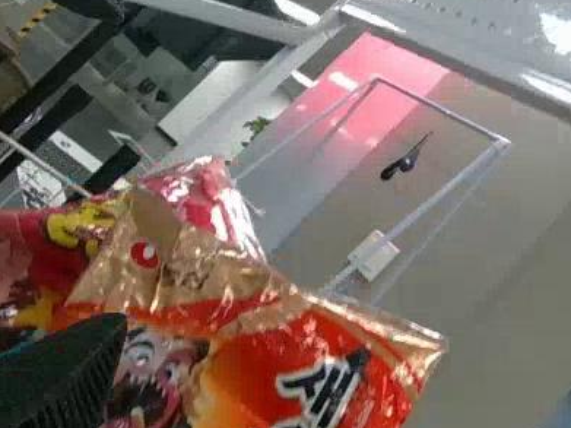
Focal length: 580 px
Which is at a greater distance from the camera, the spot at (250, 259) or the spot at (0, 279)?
the spot at (0, 279)
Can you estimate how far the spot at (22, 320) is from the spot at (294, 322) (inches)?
approx. 5.6in
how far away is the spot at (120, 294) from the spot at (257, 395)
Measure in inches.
approx. 3.1in
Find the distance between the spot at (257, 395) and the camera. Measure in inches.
approx. 9.0in
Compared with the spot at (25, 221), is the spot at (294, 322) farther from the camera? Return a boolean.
false
